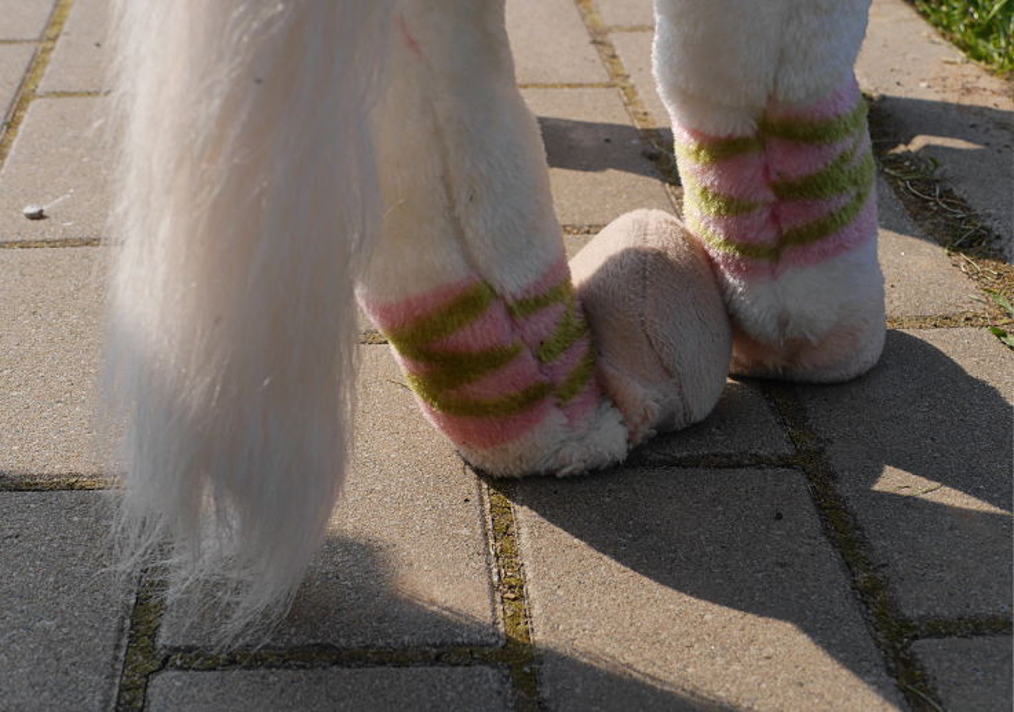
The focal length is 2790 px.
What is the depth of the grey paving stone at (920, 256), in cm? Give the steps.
Endpoints: (884, 178), (900, 318)
Real span ≈ 10.2 cm
Apparent span = √((900 - 884)² + (318 - 178)²) = 141 px
Distance from the camera = focal length × real span / apparent span = 2790 × 10.2 / 141 = 201.8 cm
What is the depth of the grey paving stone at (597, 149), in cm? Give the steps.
Endpoints: (556, 88), (596, 228)
Real span ≈ 11.8 cm
Apparent span = √((596 - 556)² + (228 - 88)²) = 146 px
Distance from the camera = focal length × real span / apparent span = 2790 × 11.8 / 146 = 225.5 cm
